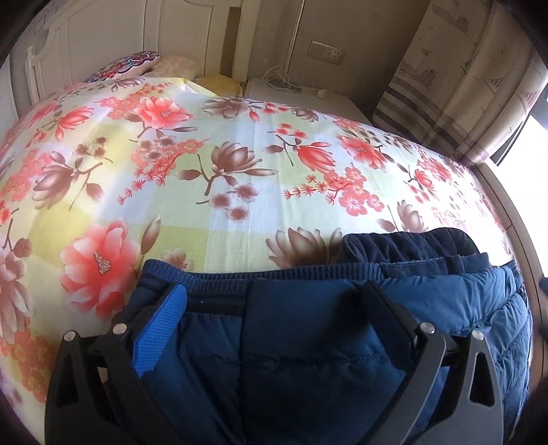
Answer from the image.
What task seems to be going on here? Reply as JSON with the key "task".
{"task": "handling or folding a dark blue padded garment on a bed"}
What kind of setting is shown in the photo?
It is a bedroom, with a bed covered in a floral sheet.
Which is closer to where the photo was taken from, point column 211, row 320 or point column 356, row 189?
Point column 211, row 320.
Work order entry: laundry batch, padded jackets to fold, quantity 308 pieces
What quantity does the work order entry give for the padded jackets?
308 pieces
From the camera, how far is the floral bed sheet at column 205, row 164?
Approximately 20.2 centimetres.
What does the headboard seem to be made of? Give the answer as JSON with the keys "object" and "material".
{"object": "headboard", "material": "painted wood"}
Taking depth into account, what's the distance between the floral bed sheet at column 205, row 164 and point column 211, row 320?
Approximately 15.4 centimetres.
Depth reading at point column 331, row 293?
Approximately 12.2 centimetres.
